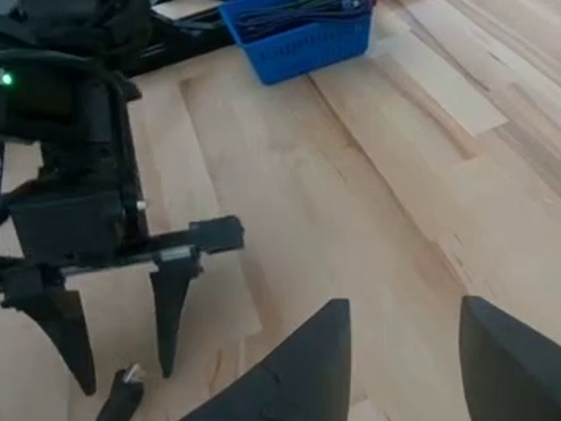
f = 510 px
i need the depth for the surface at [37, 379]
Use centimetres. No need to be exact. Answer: 38
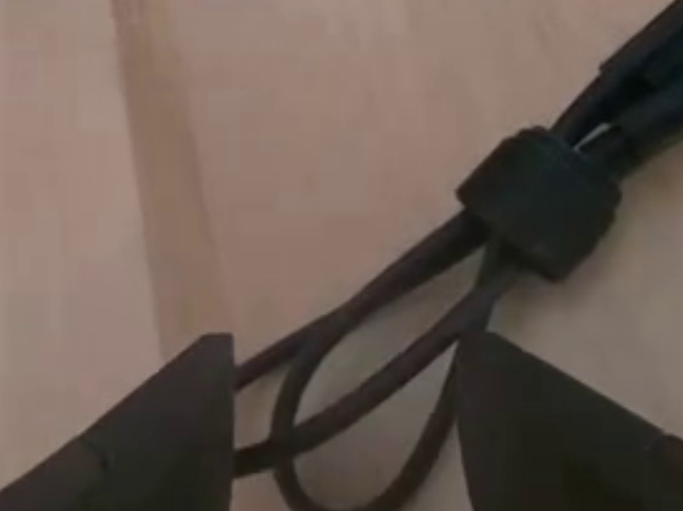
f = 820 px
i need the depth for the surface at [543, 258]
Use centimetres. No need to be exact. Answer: 12
